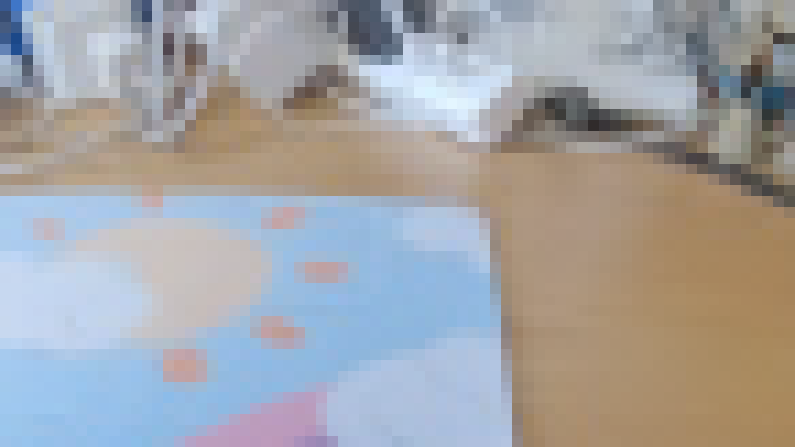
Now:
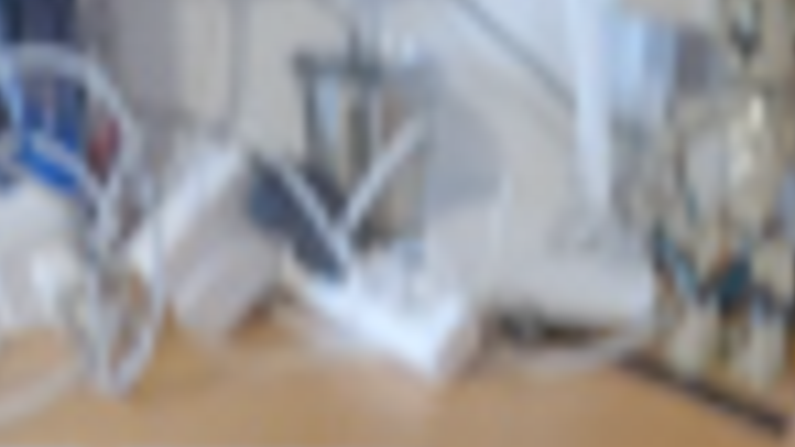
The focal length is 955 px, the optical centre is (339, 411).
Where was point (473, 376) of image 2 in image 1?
[518, 142]
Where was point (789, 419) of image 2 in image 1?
out of view
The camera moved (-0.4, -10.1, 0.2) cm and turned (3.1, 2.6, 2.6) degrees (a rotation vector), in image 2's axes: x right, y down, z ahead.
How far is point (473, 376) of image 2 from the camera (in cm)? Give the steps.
Same point in image 1: (518, 142)
Lens distortion: too large to triangulate
Depth by eye ≈ 51.0 cm
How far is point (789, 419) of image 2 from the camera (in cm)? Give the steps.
Same point in image 1: out of view, so can't triangulate
Depth by eye ≈ 47.7 cm
